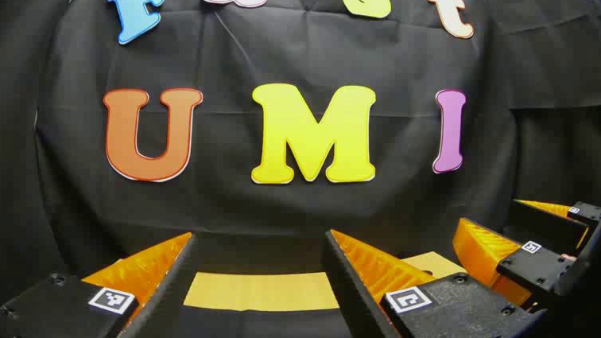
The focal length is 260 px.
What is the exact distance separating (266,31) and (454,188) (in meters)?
0.844

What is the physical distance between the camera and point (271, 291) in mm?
632

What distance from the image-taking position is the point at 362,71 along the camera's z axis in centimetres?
68.2

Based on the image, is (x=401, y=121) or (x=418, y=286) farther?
(x=401, y=121)

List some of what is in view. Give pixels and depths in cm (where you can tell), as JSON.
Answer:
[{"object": "yellow wooden tabletop", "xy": [261, 291], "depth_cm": 62.7}, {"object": "dark flat jeans", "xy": [252, 328]}]

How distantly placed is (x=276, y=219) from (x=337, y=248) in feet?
1.894

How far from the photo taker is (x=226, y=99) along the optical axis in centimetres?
63.6

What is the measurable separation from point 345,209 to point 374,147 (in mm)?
216

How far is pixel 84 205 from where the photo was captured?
22.44 inches

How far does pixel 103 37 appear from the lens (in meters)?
0.541

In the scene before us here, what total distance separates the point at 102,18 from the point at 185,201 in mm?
786

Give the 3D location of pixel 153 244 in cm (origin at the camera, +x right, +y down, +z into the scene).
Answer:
(-42.3, 27.3, 63.8)

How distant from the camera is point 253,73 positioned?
24.73 inches

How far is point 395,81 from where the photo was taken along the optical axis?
707 millimetres

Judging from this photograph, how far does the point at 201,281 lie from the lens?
24.90 inches

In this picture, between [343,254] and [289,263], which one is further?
[289,263]

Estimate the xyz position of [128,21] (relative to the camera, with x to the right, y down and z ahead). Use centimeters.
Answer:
(-55.5, -53.3, 55.5)
